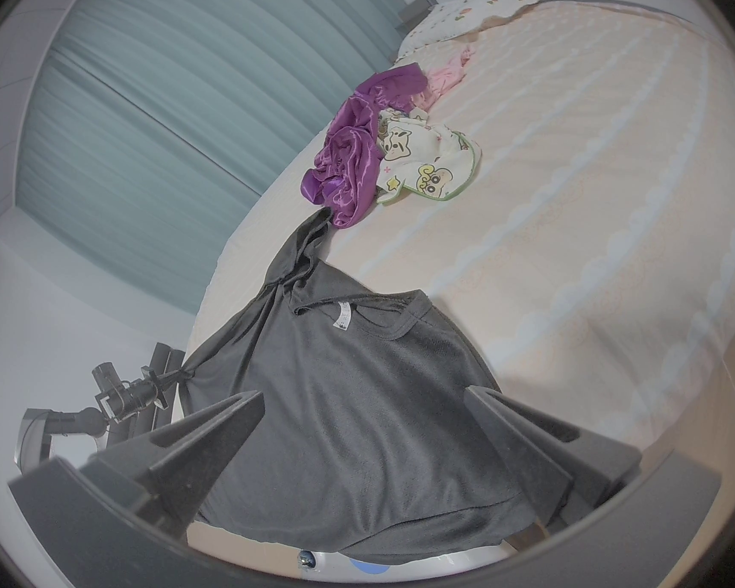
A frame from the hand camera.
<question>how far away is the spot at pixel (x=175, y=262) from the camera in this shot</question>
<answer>The range from the camera to the spot at pixel (x=175, y=262) is 162.0 centimeters.</answer>
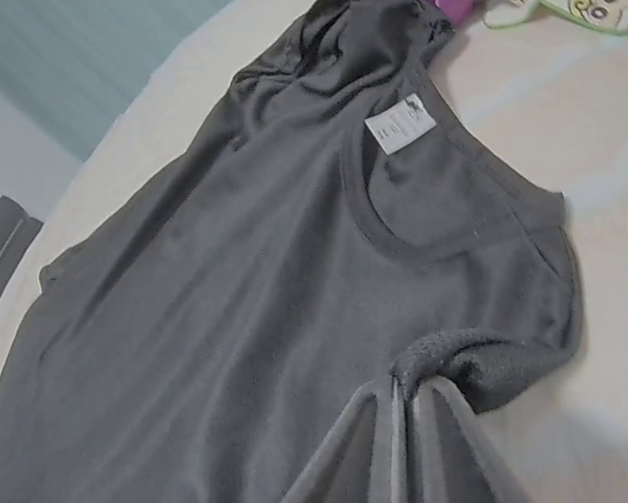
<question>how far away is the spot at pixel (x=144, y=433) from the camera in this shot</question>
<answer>The range from the camera to the spot at pixel (x=144, y=433) is 21.3 centimeters.</answer>
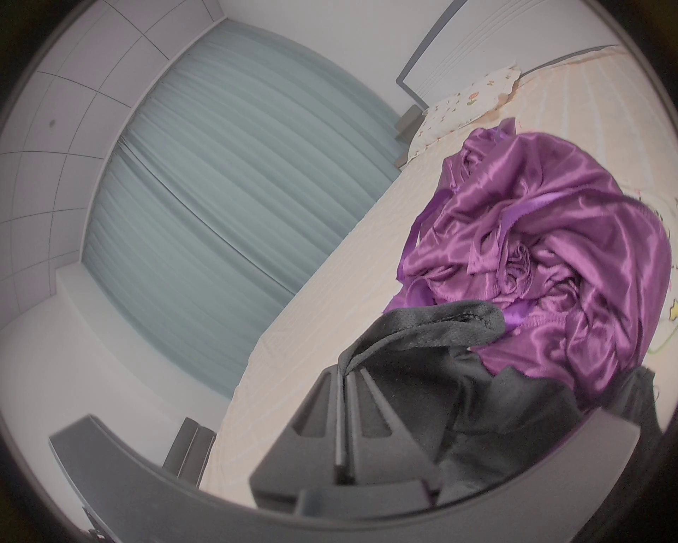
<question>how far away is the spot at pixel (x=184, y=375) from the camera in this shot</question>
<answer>The range from the camera to the spot at pixel (x=184, y=375) is 151.1 centimeters.</answer>
